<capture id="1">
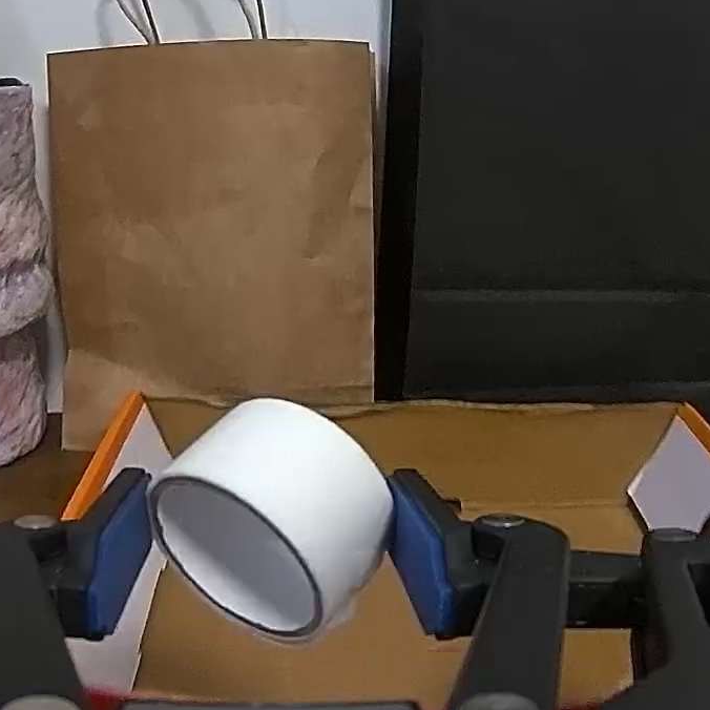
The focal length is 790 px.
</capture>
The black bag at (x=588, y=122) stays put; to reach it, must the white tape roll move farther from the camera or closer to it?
farther
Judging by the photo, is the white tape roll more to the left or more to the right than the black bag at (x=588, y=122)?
left
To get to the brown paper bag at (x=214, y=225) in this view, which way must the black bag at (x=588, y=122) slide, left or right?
left
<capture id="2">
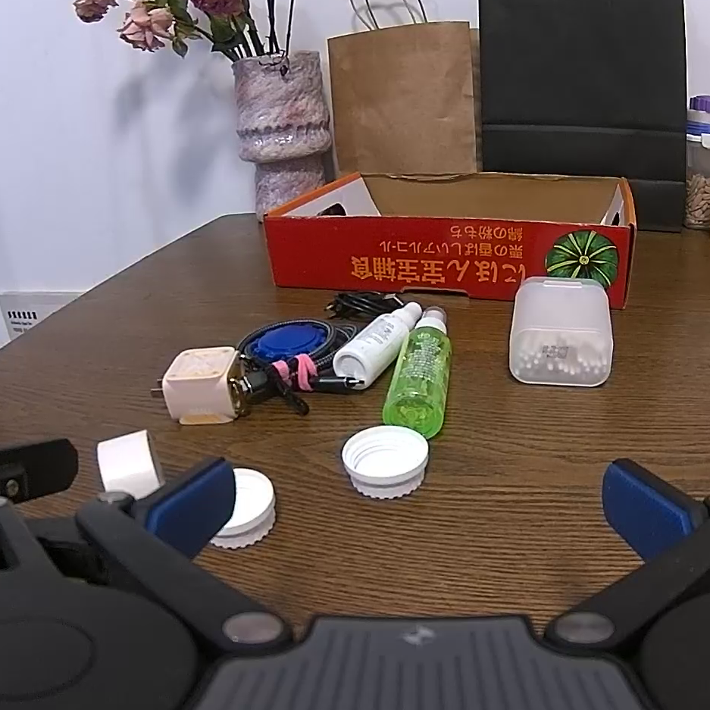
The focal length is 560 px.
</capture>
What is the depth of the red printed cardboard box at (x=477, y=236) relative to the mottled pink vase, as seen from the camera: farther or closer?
closer
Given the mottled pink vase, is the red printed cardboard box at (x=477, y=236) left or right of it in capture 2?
right
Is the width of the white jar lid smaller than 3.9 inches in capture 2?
yes
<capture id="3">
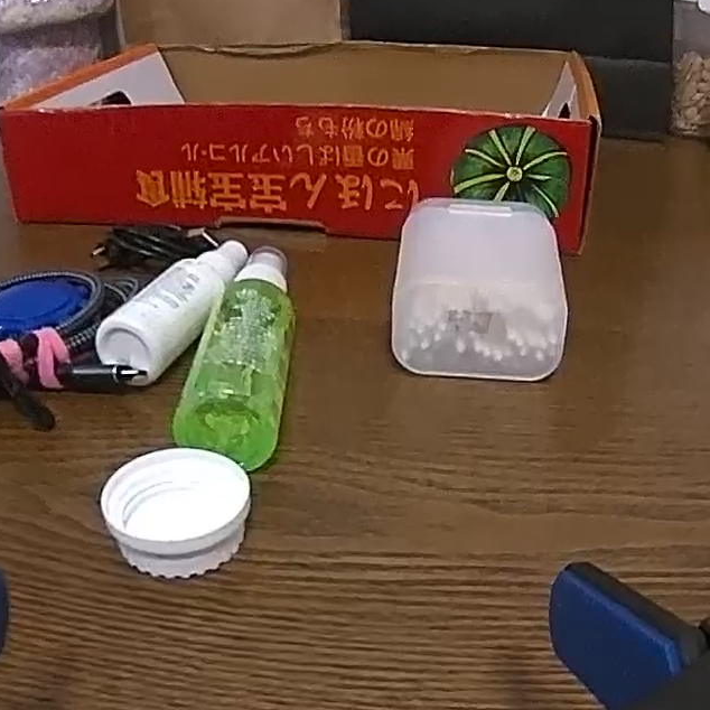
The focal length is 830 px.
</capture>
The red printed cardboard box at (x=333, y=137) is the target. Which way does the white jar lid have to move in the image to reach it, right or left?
right
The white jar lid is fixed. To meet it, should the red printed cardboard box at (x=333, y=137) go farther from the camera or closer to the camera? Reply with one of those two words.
closer
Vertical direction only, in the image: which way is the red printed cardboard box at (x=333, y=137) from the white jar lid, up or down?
up
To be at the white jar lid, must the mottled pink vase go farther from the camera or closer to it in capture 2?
closer
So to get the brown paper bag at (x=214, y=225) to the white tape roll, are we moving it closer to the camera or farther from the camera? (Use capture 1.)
closer
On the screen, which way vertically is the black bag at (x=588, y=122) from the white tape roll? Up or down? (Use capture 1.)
up
